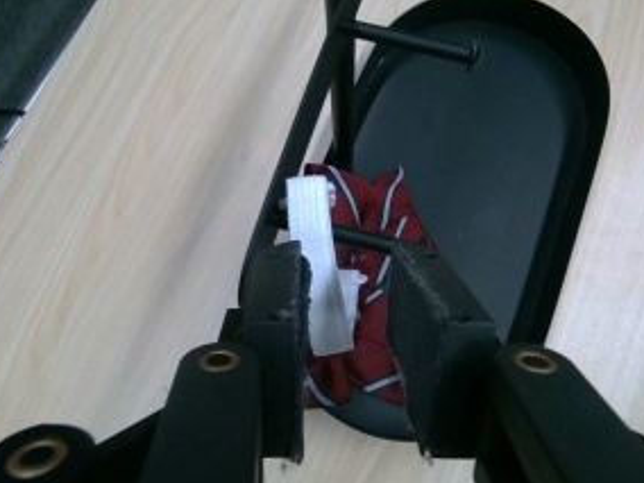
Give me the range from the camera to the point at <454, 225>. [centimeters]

31.7 cm

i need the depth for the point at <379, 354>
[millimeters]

296 mm

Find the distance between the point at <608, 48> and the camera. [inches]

13.8 in

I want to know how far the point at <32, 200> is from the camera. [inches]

13.7 in

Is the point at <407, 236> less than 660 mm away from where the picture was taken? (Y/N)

Y

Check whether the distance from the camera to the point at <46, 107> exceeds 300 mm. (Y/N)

Y

